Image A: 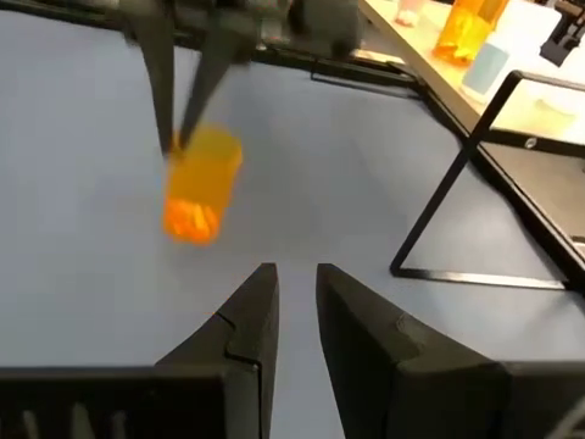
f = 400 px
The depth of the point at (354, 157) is 0.484 m.
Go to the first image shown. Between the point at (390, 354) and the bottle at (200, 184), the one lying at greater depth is the bottle at (200, 184).
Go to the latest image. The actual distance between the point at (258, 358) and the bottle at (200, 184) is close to 0.186 m.
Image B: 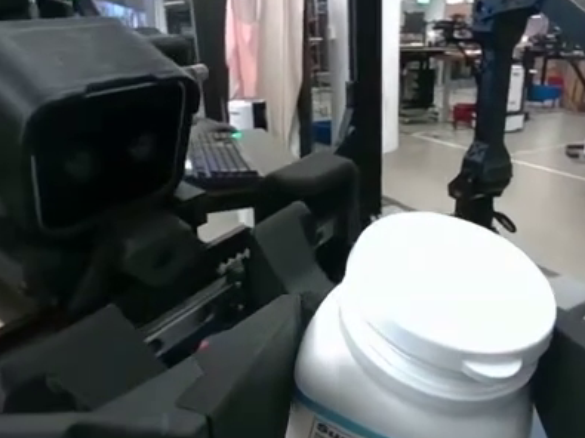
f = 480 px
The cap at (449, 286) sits 0.086 m from the camera.
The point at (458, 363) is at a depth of 0.075 m.
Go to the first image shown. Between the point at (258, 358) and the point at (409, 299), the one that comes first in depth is the point at (258, 358).
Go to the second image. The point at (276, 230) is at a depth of 0.167 m.
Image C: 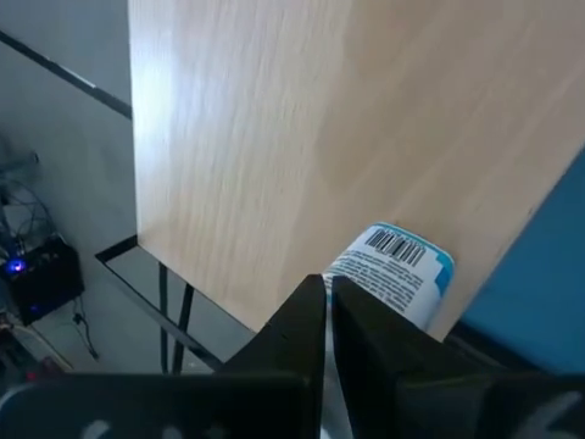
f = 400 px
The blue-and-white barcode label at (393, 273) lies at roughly 0.123 m from the camera.
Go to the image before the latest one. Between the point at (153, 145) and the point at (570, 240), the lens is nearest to the point at (153, 145).
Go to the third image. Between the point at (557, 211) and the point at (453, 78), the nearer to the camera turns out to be the point at (453, 78).
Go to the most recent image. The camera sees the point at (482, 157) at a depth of 0.123 m.
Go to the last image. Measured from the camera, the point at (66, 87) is 2.065 m away.
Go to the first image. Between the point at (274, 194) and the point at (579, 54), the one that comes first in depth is the point at (579, 54).
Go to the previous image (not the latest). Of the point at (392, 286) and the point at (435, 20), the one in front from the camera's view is the point at (392, 286).
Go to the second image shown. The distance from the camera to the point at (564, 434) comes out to 0.077 m.
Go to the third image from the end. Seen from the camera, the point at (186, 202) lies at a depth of 0.239 m.
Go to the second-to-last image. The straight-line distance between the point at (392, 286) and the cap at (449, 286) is 0.011 m.
